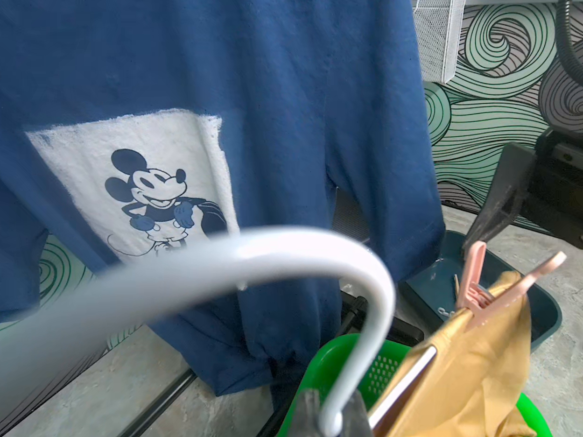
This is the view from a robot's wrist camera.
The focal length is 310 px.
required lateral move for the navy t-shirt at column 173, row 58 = left
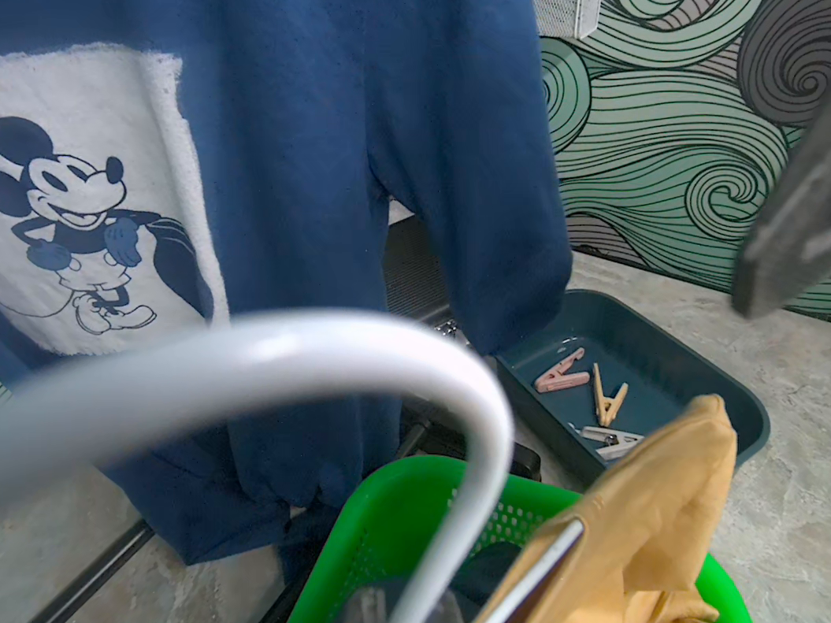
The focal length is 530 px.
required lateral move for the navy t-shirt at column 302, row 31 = left
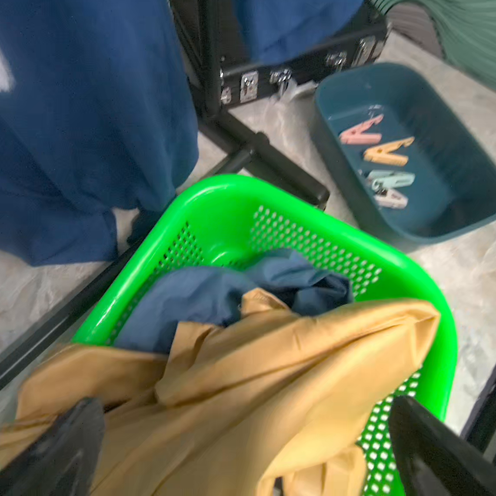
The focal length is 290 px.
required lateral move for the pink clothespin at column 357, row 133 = right
